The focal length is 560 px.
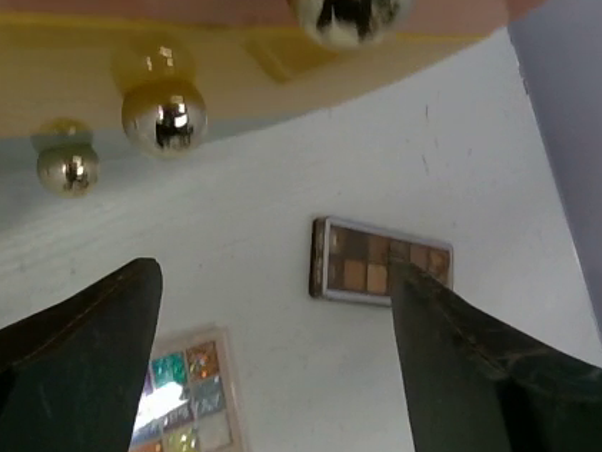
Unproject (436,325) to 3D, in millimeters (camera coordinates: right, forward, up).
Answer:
(24, 102, -18)

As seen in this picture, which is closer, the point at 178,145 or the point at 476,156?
the point at 178,145

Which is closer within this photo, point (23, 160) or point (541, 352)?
point (541, 352)

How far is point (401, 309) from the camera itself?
0.449 feet

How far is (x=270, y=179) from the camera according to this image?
34.0 cm

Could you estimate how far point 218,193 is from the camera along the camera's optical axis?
31.6 cm

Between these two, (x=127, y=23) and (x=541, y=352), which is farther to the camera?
(x=127, y=23)

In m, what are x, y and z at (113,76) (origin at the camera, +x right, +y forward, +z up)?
(-0.045, 0.132, 0.036)

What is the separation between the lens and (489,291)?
1.542ft

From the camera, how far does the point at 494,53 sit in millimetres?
520

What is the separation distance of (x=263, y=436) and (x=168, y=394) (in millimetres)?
68

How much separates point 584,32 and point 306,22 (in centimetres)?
56.6

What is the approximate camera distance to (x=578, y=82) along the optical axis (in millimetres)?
576

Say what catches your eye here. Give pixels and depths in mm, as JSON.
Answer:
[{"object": "brown palette", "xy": [381, 262], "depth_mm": 382}]

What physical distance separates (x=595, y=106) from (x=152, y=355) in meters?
0.514

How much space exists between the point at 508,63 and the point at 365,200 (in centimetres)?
25.4

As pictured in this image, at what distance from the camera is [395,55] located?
0.569 ft

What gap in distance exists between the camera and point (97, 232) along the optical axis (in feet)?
0.887
